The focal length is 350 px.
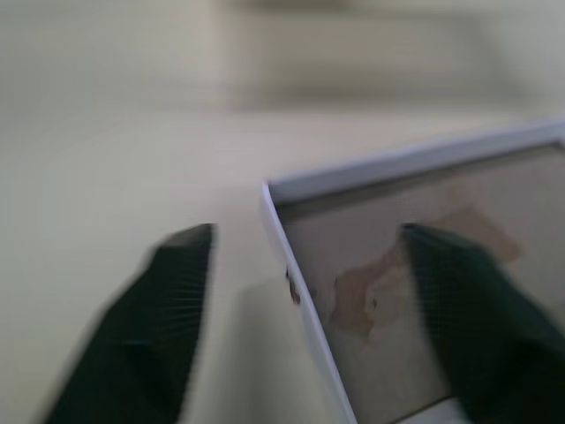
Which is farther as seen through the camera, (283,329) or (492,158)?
(492,158)

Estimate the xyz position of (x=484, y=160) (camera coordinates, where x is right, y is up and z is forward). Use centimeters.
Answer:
(10.5, 2.6, 17.6)

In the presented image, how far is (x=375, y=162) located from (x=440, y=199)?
37mm

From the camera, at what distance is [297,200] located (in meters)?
0.145

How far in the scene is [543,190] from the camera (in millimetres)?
172

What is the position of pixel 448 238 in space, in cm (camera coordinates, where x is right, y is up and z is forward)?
(4.1, -0.6, 8.4)

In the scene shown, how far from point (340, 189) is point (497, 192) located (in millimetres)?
80

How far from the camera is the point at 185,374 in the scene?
0.246ft

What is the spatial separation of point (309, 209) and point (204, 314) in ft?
0.224

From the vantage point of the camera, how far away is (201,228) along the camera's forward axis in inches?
3.89

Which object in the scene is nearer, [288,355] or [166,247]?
[166,247]

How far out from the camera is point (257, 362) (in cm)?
11.0

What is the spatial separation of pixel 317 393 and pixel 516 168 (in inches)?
5.94

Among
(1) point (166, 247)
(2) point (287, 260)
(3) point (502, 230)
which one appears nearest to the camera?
(1) point (166, 247)

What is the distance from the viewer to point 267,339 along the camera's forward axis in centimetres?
11.4

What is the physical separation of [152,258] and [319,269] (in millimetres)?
69

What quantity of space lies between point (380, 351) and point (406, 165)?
0.085 meters

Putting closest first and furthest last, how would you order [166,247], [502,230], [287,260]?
[166,247] → [287,260] → [502,230]

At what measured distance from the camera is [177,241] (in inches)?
3.36

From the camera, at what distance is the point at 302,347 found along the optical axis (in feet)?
0.380

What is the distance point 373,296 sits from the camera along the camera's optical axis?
0.417 feet

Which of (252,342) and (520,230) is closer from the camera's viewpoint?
(252,342)

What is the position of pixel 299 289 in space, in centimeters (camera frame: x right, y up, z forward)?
(0.7, -2.4, 10.9)
